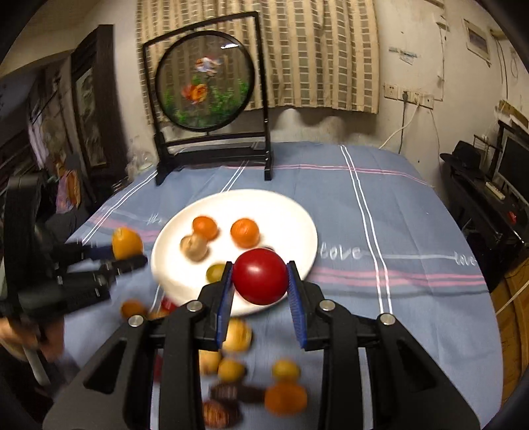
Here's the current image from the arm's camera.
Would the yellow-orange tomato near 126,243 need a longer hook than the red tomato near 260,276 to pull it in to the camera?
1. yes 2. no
1
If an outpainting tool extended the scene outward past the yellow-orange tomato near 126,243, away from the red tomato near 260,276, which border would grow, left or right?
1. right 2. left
2
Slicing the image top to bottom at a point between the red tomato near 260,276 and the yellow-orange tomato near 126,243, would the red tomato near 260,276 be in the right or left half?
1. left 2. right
2
